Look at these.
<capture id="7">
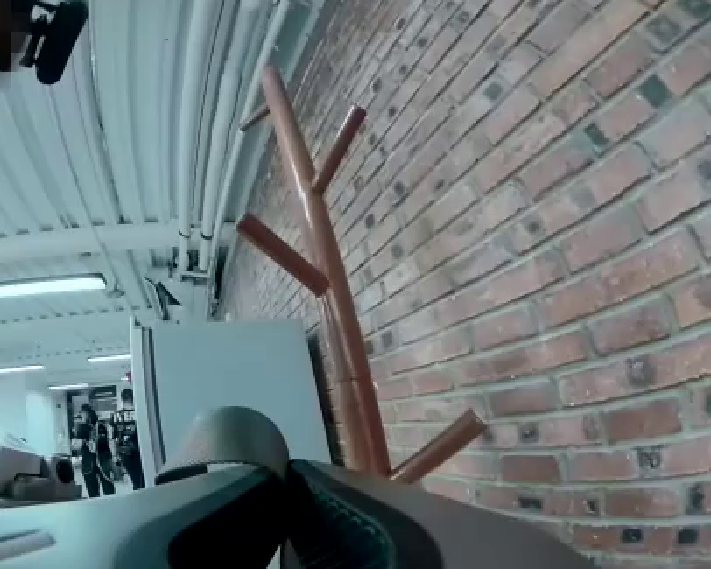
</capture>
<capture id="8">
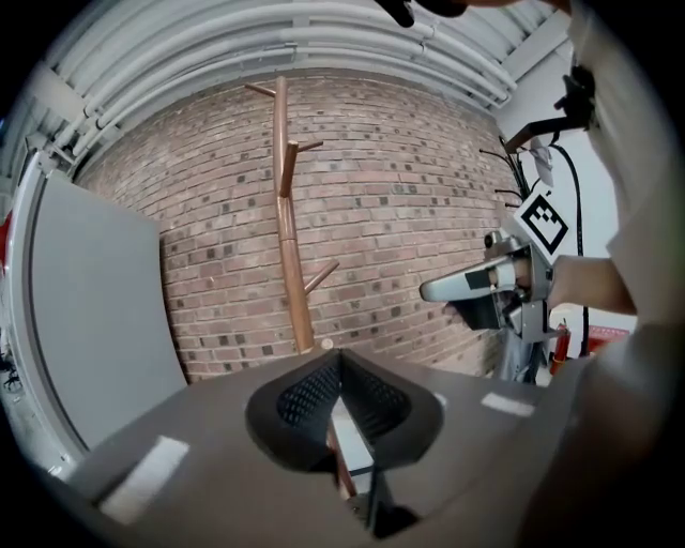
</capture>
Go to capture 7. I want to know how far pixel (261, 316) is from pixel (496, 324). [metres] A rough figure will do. 1.3
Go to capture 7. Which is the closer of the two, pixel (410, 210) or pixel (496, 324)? pixel (496, 324)
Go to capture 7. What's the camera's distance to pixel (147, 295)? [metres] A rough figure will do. 2.9
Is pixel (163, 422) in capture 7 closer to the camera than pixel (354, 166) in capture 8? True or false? true
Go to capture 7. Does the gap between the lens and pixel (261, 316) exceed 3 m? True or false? false
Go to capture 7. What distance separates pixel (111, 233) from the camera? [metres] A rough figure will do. 1.7
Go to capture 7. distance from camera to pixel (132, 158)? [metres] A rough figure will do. 1.4
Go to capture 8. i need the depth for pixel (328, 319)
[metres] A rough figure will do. 0.6
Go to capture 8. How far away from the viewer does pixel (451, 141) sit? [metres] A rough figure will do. 0.7
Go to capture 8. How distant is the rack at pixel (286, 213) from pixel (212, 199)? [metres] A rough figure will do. 0.6
